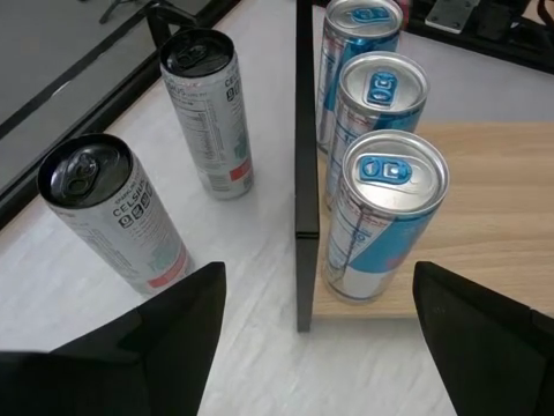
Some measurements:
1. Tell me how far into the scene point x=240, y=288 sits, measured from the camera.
Depth: 13.3 in.
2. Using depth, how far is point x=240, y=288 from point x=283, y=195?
Best guess: 4.2 in.
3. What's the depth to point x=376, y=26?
About 9.6 in from the camera.
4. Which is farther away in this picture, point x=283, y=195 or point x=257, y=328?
Point x=283, y=195 is deeper.
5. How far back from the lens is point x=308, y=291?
Point x=308, y=291 sits about 8.9 in away.
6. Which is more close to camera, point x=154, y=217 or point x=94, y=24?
Going with point x=154, y=217.
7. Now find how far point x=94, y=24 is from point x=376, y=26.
I'd say 86.5 in.
